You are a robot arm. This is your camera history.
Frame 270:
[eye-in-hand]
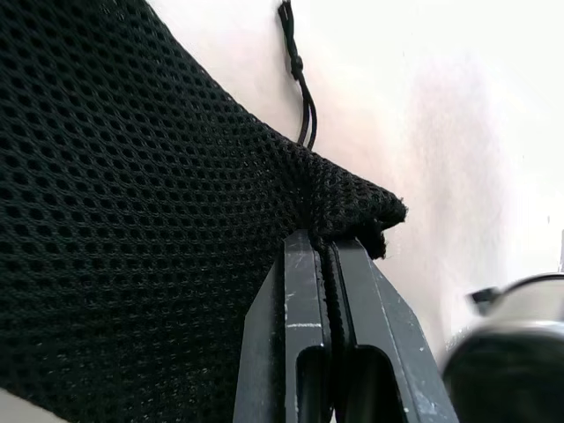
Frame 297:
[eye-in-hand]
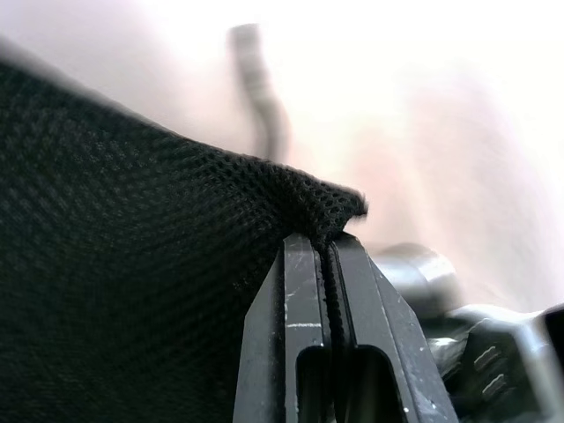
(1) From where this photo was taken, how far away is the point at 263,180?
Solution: about 9.6 centimeters
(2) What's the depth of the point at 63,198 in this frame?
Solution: about 8.7 centimeters
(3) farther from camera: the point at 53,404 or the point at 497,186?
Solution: the point at 497,186
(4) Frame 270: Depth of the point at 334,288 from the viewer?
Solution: about 6.8 centimeters
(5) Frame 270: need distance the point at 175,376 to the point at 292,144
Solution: about 7.4 centimeters
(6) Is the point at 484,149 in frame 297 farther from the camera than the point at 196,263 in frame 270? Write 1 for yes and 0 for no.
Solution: 1
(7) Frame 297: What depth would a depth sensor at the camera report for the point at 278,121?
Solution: about 17.4 centimeters
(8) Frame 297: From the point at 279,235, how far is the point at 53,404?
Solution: about 7.0 centimeters
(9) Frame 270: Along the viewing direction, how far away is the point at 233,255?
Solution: about 10.1 centimeters
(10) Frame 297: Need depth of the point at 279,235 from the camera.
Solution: about 9.3 centimeters
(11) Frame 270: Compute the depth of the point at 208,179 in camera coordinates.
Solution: about 9.9 centimeters
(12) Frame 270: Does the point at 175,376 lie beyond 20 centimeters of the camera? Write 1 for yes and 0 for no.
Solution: 0
